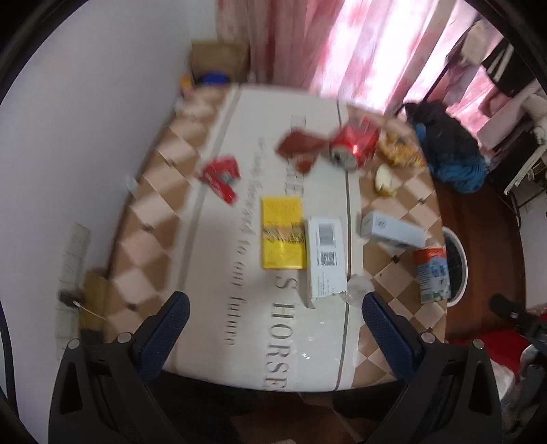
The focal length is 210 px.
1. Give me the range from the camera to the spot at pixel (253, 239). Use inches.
Close to 11.0 inches.
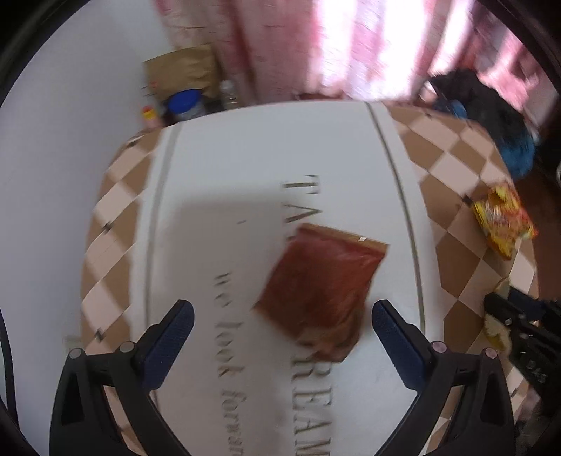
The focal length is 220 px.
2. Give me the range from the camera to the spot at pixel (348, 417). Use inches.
Close to 4.9 inches.
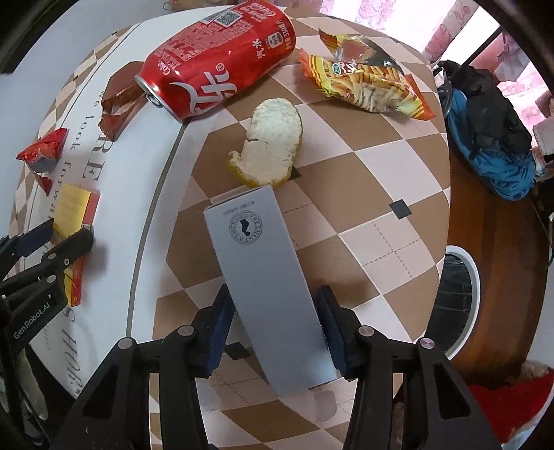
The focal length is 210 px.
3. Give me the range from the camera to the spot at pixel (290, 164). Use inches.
Close to 4.9 inches.
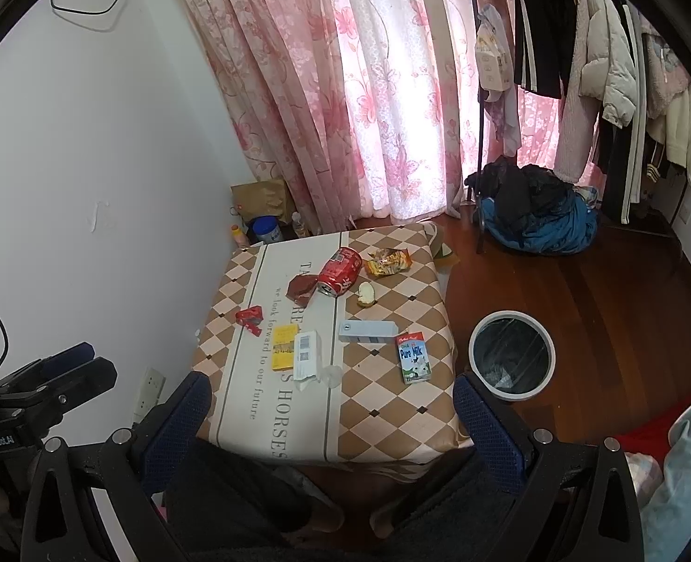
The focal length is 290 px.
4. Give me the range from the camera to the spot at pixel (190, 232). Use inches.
Close to 42.3 inches.
